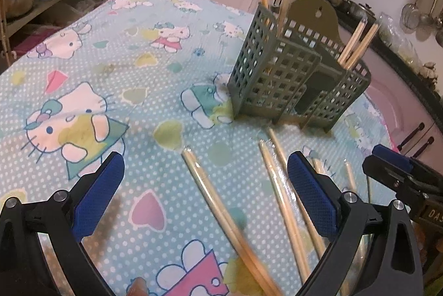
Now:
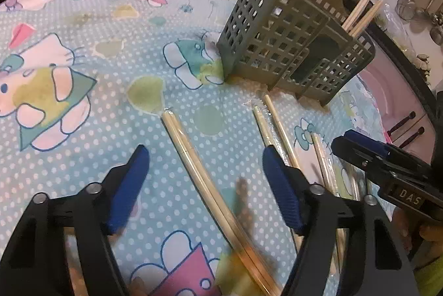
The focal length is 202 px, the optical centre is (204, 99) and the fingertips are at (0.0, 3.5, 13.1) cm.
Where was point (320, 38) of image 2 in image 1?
[316, 74]
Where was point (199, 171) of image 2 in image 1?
[212, 194]
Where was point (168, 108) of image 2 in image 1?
[187, 145]
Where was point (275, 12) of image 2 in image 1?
[273, 60]
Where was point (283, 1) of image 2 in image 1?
[279, 50]
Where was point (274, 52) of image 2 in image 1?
[275, 92]
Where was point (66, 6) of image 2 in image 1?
[92, 54]
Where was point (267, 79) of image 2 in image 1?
[271, 114]
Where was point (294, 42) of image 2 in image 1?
[292, 82]
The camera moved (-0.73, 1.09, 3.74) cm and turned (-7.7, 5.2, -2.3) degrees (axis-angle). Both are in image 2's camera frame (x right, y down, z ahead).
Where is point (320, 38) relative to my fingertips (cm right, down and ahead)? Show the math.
Match in image 1: (316, 74)
Lens distortion: too large to triangulate
Depth by eye ~ 17.7 cm
Right of the camera ~ 12.0 cm
Down from the camera ~ -6.3 cm
Offset = (right, down, depth) - fingertips = (12.0, -6.3, 17.7) - (0.0, 3.5, 13.1) = (12.0, -9.8, 4.6) cm
Would closing now pinch that exact spot? no
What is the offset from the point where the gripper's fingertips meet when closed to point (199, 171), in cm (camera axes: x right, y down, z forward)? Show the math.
Match in image 1: (212, 194)
Lens distortion: small
Without the rotation = (212, 194) rotated by (7.7, -5.2, 2.3) degrees = (191, 163)
Shift in x = 191 - 199 = -8 px, too small to triangulate
Depth by eye ~ 12.5 cm
Right of the camera = (x - centre x) * depth / focal length = (199 - 204) * 12.5 / 202 = -0.3 cm
Down from the camera = (y - centre y) * depth / focal length = (171 - 99) * 12.5 / 202 = 4.5 cm
Offset = (right, down, depth) - fingertips = (-0.3, 4.5, 12.5) - (0.0, 3.5, 13.1) = (-0.3, 1.0, -0.6) cm
Would closing now pinch that exact spot? yes
